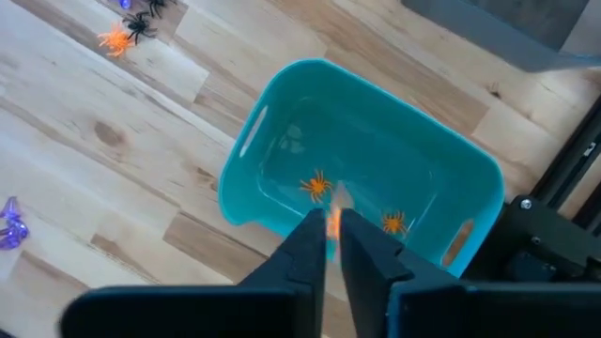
Question: Which way must the teal bin at (331, 127) move to reach the orange spider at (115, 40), left or right?
Answer: Left.

Question: Is moving the gripper left a move toward the small purple trinket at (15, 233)? Reply YES or NO.
Answer: YES.

Question: Going by the picture alone, is the orange spider up or down from the small purple trinket? One word.
Answer: Up.

